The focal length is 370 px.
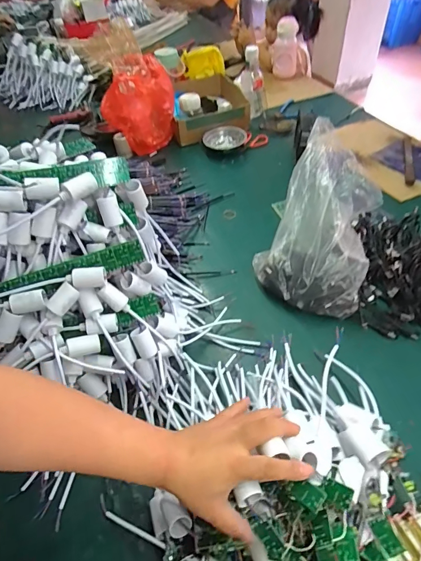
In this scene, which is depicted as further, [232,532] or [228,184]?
[228,184]

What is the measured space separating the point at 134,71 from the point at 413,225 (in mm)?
890

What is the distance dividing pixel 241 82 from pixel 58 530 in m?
1.35

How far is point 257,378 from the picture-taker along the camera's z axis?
57.3 cm

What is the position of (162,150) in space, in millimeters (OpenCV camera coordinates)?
(-152, -415, 1177)

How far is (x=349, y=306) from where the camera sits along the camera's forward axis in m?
0.67

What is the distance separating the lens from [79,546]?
488 mm

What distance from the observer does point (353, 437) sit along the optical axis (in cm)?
43.3

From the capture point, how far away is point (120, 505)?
511 millimetres

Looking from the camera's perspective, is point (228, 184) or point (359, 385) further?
point (228, 184)

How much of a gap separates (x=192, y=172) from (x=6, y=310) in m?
0.70

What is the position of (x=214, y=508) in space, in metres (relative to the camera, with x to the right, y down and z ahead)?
(0.004, 0.235, 0.379)

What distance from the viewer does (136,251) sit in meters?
0.55

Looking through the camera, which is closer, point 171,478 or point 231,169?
point 171,478

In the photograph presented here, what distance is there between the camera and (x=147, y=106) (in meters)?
1.13

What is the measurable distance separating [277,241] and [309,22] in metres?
1.43

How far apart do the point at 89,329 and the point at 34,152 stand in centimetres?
33.5

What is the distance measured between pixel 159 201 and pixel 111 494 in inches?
24.65

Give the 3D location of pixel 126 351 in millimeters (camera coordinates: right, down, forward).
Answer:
(-127, 108, 558)

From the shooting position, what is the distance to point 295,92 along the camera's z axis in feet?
4.92

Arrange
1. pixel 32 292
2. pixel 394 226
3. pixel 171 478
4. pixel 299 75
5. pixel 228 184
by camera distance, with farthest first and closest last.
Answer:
pixel 299 75, pixel 228 184, pixel 394 226, pixel 32 292, pixel 171 478

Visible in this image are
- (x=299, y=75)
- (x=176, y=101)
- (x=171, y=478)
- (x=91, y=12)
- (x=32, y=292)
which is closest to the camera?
(x=171, y=478)

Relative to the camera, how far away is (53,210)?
51.4 cm
